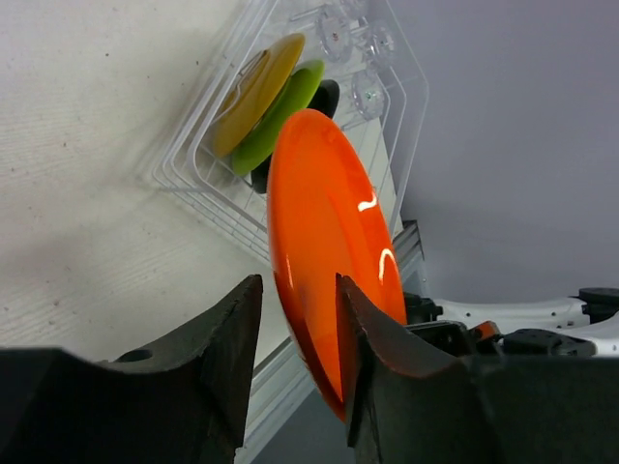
Input: Looking at this photo, what's the depth of point 184,335? Use a full sentence.
Output: From where the picture was taken, point 184,335 is about 0.085m away.
Input: Point 490,133 vs point 147,108, which is nearer the lens? Use a full sentence.
Output: Measured from the camera, the closer of point 490,133 and point 147,108 is point 147,108.
Input: How far is point 587,233 from me, looking through this camera? Use a full sentence.
Output: Point 587,233 appears at a camera distance of 0.645m.
Input: How much distance separates the camera from point 252,71? Use a full sentence.
Output: The distance from the camera to point 252,71 is 0.359m.
